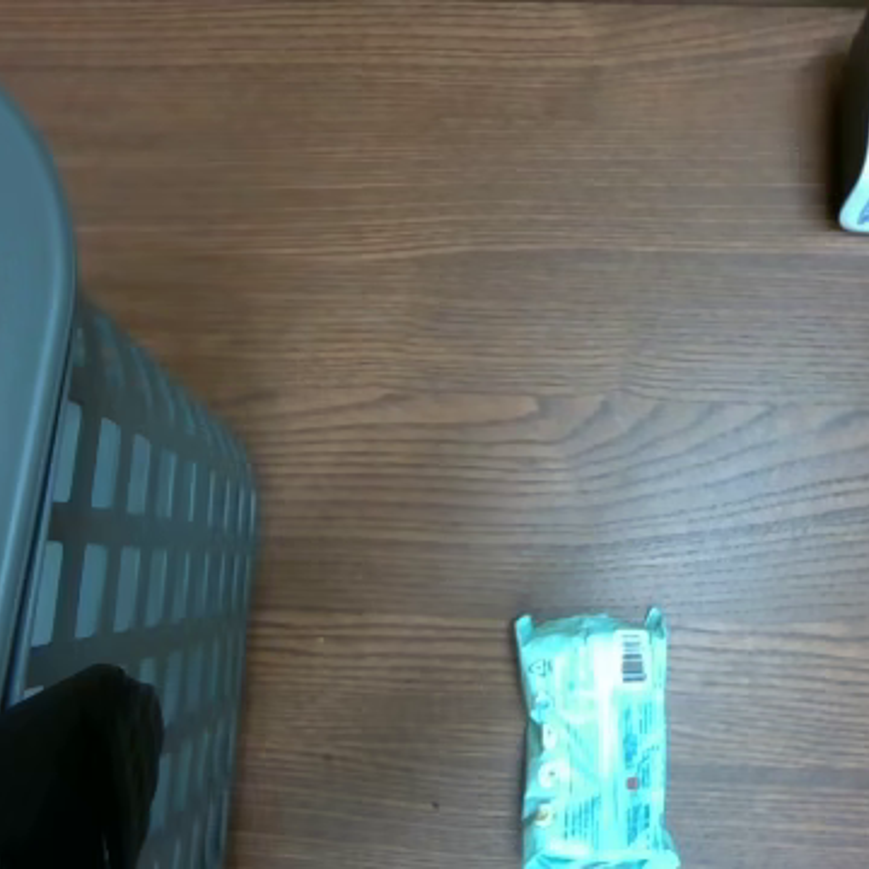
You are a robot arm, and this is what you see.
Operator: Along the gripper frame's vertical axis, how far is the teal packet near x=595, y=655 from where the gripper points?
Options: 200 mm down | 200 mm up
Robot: 200 mm down
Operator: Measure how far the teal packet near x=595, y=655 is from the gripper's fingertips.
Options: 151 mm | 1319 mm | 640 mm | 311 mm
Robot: 311 mm
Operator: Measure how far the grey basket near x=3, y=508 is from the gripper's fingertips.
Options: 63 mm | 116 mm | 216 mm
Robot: 116 mm
